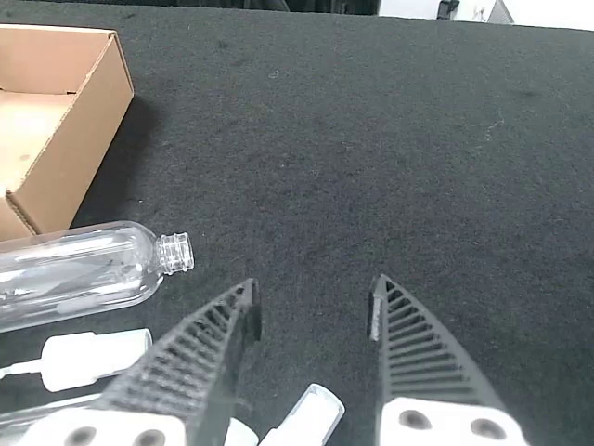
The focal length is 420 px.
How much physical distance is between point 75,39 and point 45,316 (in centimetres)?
17.8

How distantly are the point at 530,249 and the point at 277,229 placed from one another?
13.8cm

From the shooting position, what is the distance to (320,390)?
18.6 centimetres

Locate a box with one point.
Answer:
[56,150]

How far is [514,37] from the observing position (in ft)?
1.153

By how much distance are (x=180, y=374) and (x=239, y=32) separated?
1.077 feet

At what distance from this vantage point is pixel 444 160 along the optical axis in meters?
0.269

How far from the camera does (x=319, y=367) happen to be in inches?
7.62

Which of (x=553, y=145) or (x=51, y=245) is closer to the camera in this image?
(x=51, y=245)

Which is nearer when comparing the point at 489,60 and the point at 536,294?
the point at 536,294

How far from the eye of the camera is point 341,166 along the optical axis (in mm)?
265

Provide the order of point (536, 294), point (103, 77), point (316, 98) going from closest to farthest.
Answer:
point (536, 294)
point (103, 77)
point (316, 98)

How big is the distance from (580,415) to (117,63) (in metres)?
0.323

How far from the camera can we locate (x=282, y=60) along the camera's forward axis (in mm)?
333

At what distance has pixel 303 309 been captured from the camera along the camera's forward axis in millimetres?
210

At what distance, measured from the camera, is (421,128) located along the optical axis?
0.937 feet

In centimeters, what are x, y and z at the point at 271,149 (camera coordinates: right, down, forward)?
(-1.2, -4.5, 27.5)

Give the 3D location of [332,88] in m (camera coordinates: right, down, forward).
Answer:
(0.031, -0.096, 0.312)
